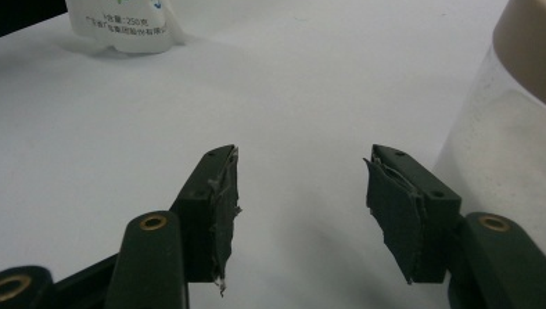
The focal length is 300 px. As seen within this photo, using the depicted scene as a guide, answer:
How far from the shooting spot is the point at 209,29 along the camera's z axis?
27.1cm

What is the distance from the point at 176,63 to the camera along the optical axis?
0.238 m

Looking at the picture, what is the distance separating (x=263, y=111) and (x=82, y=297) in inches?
5.64

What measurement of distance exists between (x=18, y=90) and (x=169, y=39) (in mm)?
119

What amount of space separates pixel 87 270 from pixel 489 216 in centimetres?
9.0

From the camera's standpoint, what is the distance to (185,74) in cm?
22.6

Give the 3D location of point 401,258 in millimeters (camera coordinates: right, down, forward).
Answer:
(34, 27, 78)

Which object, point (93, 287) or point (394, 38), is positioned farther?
point (394, 38)

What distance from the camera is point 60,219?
5.75 inches

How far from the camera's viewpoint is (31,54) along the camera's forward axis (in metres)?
0.265

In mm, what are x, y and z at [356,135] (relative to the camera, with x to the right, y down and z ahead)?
(47, -11, 169)

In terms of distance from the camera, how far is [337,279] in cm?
11.7

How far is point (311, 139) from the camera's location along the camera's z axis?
17.0 centimetres

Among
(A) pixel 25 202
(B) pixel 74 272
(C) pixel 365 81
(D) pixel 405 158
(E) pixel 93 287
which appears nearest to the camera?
(E) pixel 93 287

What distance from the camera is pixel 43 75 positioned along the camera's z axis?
0.788 feet

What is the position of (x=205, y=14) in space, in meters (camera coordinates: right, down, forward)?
(-0.066, -0.139, 0.296)

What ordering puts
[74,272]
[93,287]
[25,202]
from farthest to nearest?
[25,202]
[74,272]
[93,287]

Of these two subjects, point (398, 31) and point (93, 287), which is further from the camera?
point (398, 31)

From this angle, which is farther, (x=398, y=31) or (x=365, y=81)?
(x=398, y=31)

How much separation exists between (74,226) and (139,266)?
0.112 metres

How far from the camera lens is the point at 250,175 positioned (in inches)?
6.11

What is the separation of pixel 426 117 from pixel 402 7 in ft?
0.520

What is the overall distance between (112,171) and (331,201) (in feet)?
0.387
